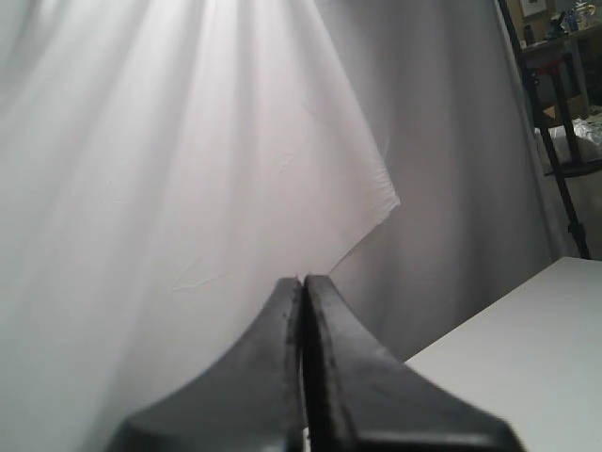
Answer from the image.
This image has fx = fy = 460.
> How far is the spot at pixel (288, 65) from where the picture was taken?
33.7 in
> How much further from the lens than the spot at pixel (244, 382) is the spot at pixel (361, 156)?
31.7 in
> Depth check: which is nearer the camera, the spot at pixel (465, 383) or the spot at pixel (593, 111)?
The spot at pixel (465, 383)
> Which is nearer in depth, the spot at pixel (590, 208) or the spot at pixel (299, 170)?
The spot at pixel (299, 170)
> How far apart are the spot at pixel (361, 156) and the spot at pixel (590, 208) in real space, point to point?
86.4 in
